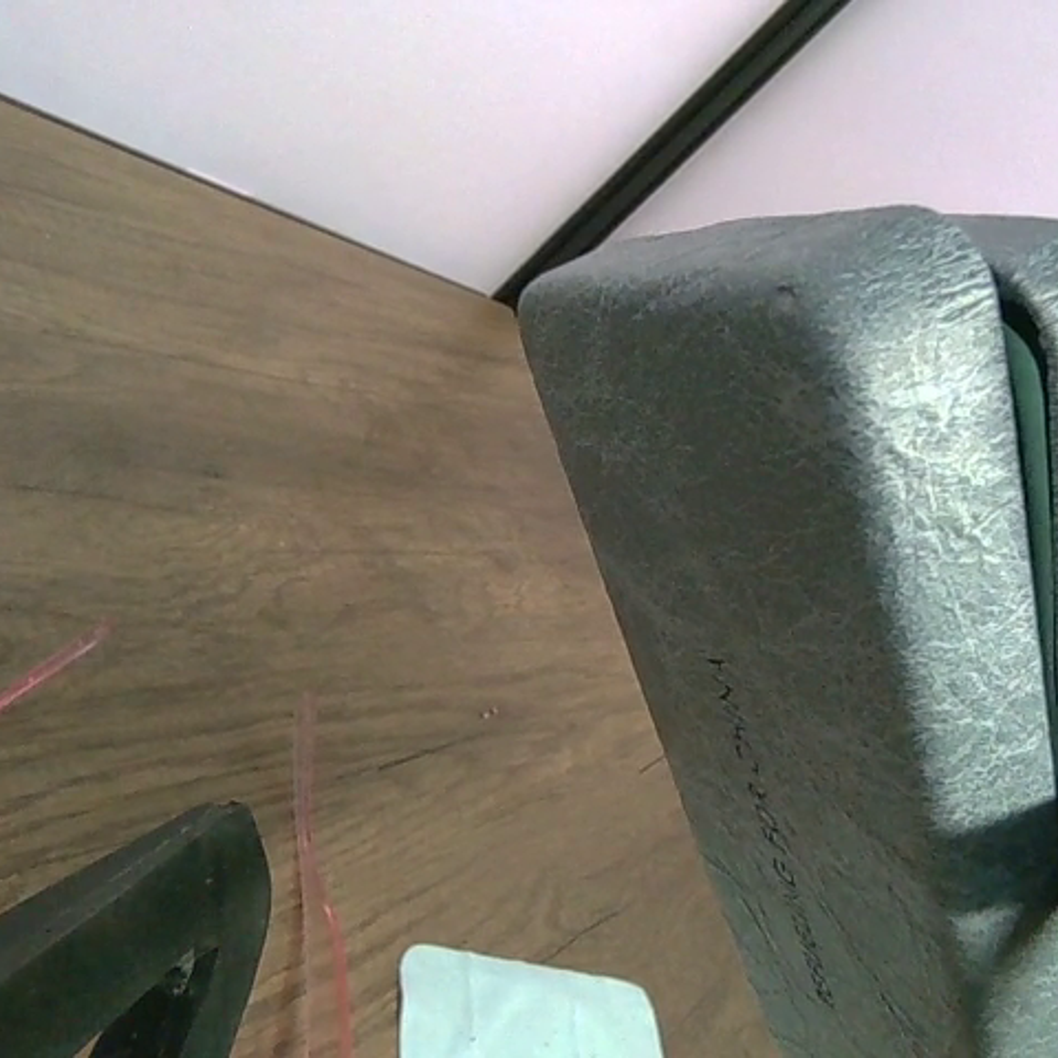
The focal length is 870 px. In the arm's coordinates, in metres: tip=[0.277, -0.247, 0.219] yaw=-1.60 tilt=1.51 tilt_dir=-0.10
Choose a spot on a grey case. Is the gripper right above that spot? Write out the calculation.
Grey case: pixel (781, 406)
Where the gripper would land: (660, 851)
Gap right in the picture ≈ -0.027 m, ignoring height (the point only appears right of the landing spot because of the viewpoint)
Gap up in the picture ≈ 0.011 m
Picture right, in the arm's axes = (cos(yaw), sin(yaw)) = (cos(-1.60), sin(-1.60)) = (-0.029, -1.000)
Picture up, in the arm's axes = (-sin(yaw), cos(yaw)) = (1.000, -0.029)
Move = gap right × picture right + gap up × picture up = -0.027 × (-0.029, -1.000) + 0.011 × (1.000, -0.029) = (0.012, 0.027) m
Target = tip + move = (0.277, -0.247) + (0.012, 0.027) = (0.289, -0.220) m
Length of the move = √(0.012² + 0.027²) = 0.030 m
Lined up (within 0.02 m)? 0.030 ≥ 0.02, so no
